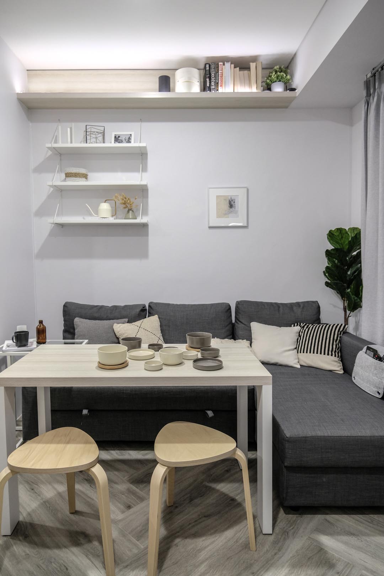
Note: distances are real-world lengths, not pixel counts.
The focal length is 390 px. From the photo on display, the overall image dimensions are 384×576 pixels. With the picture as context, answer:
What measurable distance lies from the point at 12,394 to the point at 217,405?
1.24 metres

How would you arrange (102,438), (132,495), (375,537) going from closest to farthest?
(375,537)
(132,495)
(102,438)

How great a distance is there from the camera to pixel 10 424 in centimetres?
167

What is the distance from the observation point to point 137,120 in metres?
3.33

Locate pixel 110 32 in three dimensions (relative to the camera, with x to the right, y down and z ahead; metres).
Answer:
(-0.58, -1.81, 2.74)

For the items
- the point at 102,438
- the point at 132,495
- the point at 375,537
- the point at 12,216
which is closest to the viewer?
the point at 375,537

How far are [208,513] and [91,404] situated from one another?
39.1 inches

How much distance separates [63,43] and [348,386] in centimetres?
314

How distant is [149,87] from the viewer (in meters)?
3.32

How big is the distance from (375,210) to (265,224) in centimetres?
97

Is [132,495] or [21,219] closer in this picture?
[132,495]

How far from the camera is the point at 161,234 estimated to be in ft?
11.2

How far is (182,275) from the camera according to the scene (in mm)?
3436

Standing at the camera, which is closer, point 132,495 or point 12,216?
point 132,495

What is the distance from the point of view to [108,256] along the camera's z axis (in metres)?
3.42

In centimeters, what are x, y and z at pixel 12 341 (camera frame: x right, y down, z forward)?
(-127, 38, 276)

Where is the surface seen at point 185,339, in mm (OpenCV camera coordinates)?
(-49, 400, 3043)

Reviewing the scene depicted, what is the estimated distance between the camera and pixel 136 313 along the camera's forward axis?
122 inches

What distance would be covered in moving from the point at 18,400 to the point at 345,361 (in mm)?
2455

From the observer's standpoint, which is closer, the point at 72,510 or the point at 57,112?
the point at 72,510

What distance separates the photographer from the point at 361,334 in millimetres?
2846

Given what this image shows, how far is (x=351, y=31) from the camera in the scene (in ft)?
7.09

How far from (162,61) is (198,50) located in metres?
0.33
